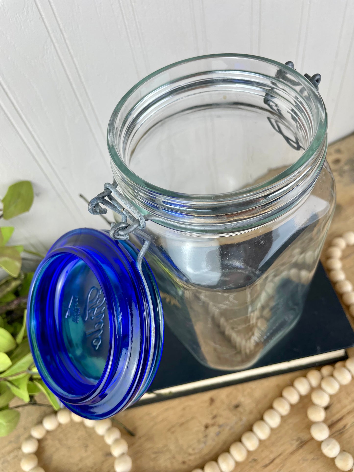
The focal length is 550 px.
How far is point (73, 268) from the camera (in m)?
0.355
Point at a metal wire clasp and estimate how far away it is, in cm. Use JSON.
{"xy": [125, 214], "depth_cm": 27.1}
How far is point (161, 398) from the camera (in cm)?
37.2
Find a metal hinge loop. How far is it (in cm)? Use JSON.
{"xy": [310, 78], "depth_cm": 29.1}
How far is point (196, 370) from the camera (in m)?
0.369
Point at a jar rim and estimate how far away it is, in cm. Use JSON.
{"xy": [237, 193], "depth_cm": 23.7}
